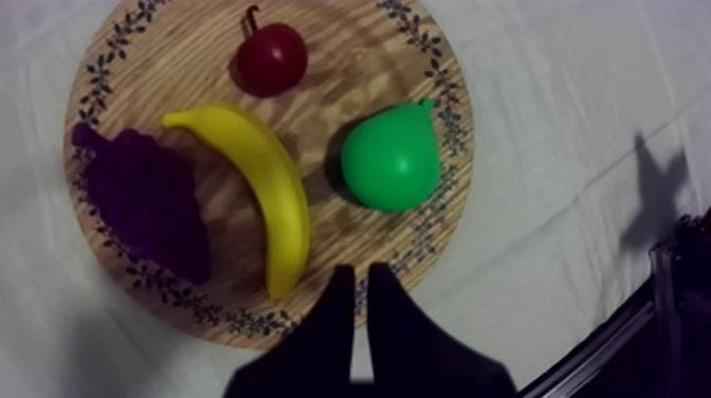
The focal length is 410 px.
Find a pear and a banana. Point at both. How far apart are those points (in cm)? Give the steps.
Pear: at (389, 159), depth ≈ 26.0 cm
Banana: at (267, 182), depth ≈ 26.6 cm
Gap across the image ≈ 8.1 cm
Depth gap = 26.6 − 26.0 = 0.6 cm
Straight-line distance = √(gap across the image² + depth gap²) = √(8.1² + 0.6²) = 8.1 cm
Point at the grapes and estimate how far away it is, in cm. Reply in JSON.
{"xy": [143, 201], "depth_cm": 23.2}
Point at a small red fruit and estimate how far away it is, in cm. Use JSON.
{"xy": [271, 59], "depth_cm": 25.2}
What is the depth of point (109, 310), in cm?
28.0
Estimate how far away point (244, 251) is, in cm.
30.0
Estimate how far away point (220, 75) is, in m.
0.287
